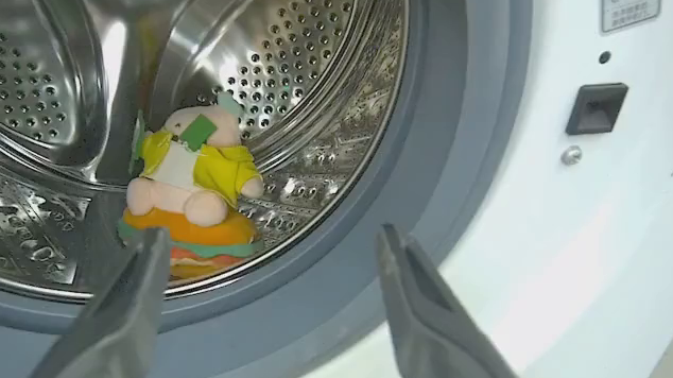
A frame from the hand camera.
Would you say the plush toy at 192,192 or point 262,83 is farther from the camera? point 262,83
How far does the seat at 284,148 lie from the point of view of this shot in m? Not in frame
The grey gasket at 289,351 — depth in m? 0.263
